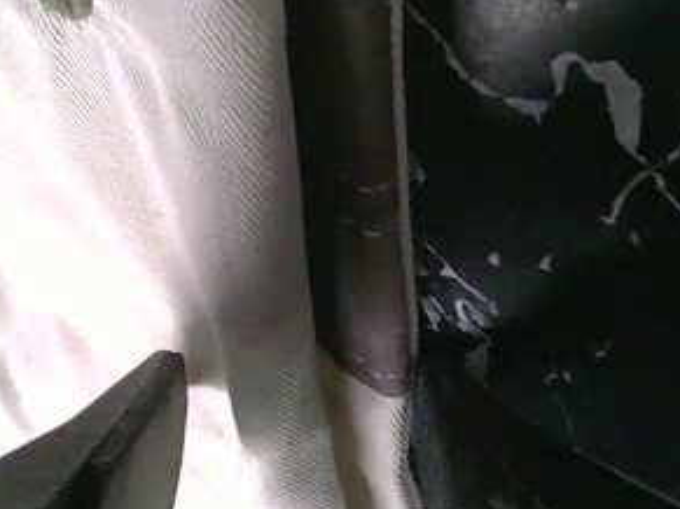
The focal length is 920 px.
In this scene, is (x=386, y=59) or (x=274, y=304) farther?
(x=274, y=304)

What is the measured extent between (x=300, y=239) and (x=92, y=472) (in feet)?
0.155

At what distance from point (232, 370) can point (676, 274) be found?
0.218ft

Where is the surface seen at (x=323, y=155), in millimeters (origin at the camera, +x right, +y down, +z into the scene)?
(-2, -13, 119)

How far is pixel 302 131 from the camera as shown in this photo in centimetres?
11.9

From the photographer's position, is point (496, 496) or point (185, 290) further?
point (185, 290)

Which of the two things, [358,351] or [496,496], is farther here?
[358,351]

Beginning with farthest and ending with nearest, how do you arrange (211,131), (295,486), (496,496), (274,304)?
(295,486) → (274,304) → (211,131) → (496,496)

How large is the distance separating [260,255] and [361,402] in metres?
0.038

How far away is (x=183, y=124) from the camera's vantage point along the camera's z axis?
0.111 metres

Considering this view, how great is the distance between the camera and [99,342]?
17.2cm

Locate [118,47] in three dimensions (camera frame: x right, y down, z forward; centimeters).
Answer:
(-2.7, -2.5, 11.0)

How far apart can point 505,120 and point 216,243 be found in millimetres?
42

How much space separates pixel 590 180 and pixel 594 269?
13 millimetres

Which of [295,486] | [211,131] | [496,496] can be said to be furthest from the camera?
[295,486]

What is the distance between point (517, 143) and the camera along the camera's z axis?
0.108m

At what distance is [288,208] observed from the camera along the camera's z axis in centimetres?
12.0

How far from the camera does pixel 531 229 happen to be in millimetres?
116

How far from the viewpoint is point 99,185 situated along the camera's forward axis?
0.443 feet

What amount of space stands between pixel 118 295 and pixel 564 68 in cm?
8.9

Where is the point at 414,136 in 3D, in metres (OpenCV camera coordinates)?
(0.010, -0.015, 0.119)

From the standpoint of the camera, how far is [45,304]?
0.180m

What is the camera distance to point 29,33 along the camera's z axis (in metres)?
0.122
